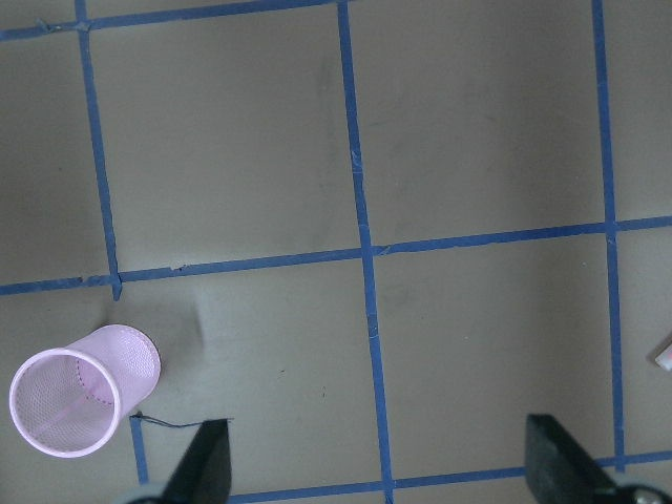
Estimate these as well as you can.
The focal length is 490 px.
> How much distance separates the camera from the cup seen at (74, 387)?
roughly 45.2 cm
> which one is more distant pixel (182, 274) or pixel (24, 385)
pixel (182, 274)
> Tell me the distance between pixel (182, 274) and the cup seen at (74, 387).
roughly 14.3 cm
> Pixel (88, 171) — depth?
roughly 46.3 cm
